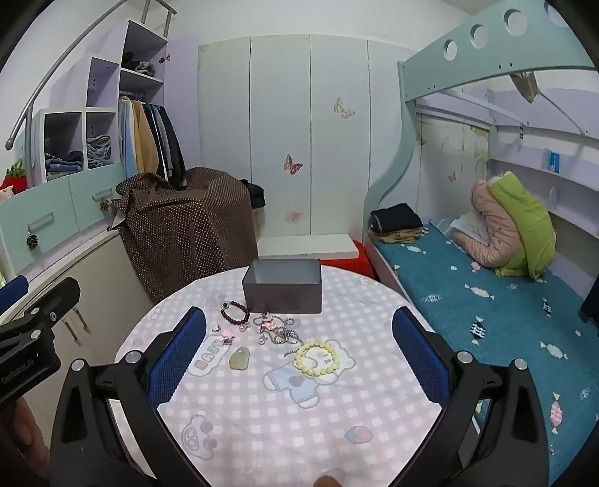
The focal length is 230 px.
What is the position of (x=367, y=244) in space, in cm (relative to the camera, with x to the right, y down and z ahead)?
(46.1, 0.2, 151.3)

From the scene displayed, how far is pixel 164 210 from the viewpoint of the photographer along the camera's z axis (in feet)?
2.578

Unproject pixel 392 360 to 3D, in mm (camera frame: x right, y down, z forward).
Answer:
(140, 175, 296)

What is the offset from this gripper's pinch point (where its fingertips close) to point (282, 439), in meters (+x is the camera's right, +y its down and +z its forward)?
(-0.020, 0.190, 0.068)

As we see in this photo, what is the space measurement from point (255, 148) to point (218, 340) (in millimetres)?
1310

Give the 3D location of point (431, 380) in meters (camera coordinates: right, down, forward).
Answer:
(0.047, 0.049, 0.062)

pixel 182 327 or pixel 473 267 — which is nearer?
pixel 182 327

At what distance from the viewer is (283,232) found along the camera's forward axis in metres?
1.626

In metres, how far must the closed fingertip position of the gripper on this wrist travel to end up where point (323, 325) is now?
0.281

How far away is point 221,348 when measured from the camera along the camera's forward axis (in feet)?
1.107

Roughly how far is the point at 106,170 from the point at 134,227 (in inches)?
12.73

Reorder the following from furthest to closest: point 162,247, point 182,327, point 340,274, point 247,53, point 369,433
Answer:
1. point 247,53
2. point 162,247
3. point 340,274
4. point 369,433
5. point 182,327

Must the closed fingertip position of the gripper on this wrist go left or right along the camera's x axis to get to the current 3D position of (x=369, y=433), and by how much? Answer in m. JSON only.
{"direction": "right", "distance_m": 0.081}

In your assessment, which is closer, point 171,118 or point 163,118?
point 163,118

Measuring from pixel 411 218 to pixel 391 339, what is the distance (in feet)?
3.822

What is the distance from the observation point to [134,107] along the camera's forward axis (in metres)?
0.816

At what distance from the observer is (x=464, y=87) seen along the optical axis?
3.683ft

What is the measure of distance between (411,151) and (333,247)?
87.1 cm

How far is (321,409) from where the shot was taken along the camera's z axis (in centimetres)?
23.6

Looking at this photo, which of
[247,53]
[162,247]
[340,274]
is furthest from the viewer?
[247,53]

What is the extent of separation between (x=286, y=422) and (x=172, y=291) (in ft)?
2.997

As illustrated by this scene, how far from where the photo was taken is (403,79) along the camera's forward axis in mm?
1152

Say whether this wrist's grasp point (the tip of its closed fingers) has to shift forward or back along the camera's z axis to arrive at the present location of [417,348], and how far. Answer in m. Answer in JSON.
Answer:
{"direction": "back", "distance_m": 0.053}

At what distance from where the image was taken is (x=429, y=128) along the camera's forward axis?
4.292 feet

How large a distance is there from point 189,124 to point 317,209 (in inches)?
41.40

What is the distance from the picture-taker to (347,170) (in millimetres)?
1458

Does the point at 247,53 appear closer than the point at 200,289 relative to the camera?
No
